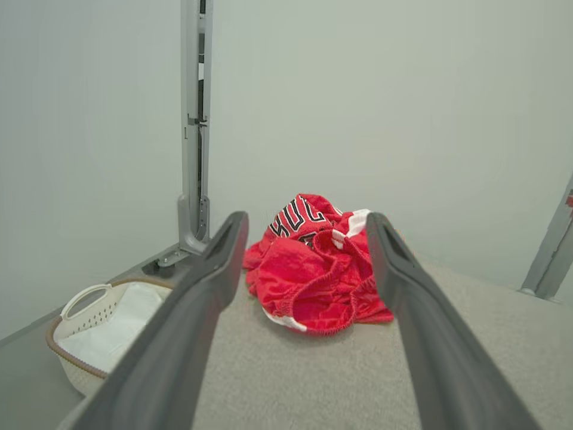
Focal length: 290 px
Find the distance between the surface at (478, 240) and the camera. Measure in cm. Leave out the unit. 70.0
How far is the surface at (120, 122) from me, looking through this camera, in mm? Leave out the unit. 692
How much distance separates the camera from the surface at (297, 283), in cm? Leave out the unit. 35.4
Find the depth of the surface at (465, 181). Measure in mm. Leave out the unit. 671
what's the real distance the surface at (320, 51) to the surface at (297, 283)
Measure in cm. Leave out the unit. 62.6
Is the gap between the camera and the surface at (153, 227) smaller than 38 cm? No
